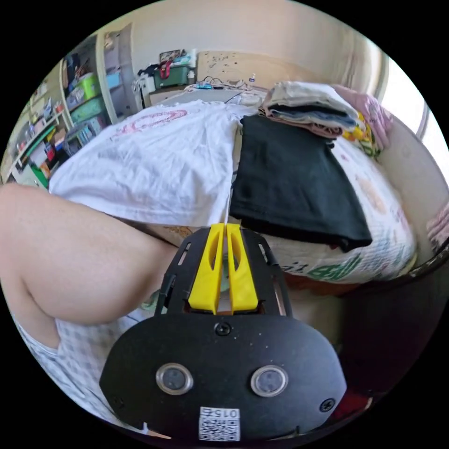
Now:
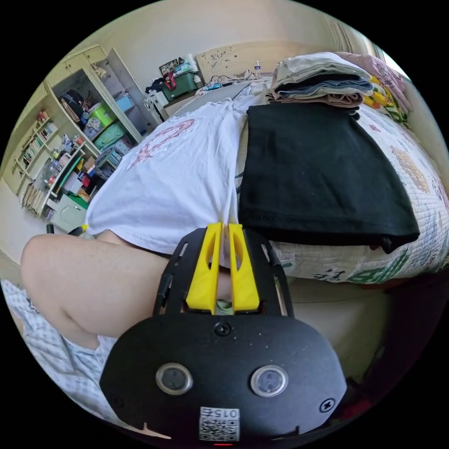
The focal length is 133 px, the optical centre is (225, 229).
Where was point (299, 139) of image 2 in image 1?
[285, 155]
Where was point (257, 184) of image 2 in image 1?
[250, 183]
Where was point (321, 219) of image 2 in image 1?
[298, 218]
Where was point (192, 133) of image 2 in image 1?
[186, 123]
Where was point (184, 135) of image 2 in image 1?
[176, 123]
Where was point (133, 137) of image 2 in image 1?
[109, 117]
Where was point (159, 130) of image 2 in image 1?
[146, 113]
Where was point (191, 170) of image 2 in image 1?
[185, 157]
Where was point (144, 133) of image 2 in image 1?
[121, 116]
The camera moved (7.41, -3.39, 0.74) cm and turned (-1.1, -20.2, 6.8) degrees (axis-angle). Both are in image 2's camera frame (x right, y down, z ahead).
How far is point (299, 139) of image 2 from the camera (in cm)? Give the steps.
Same point in image 1: (285, 155)
Lens distortion: too large to triangulate
Depth ≈ 23.9 cm
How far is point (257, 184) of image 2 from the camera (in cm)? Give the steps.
Same point in image 1: (250, 183)
Lens distortion: small
With the camera's turn undone = (250, 183) rotated by (1.1, 20.2, -6.8) degrees = (298, 168)
Disparity in x = 298 − 257 = 41 px
Pixels from centre = 298 − 225 = 73 px
Depth = (focal length × move right − pixels from centre × move ahead) / disparity = (133 × 7.41 − 73 × 0.74) / 41 = (985.53 − 54.02) / 41 = 931.51 / 41 = 22.7 cm
